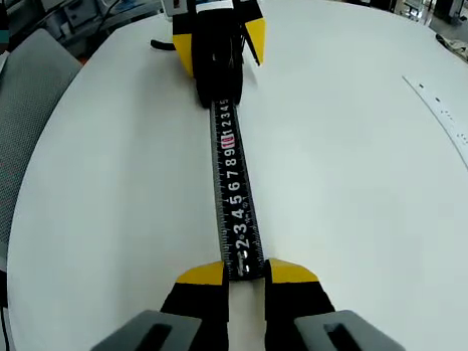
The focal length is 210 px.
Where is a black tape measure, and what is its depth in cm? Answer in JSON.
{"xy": [241, 249], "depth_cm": 11.8}
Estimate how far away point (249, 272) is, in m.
0.11
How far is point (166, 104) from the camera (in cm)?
21.6
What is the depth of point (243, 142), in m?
0.18
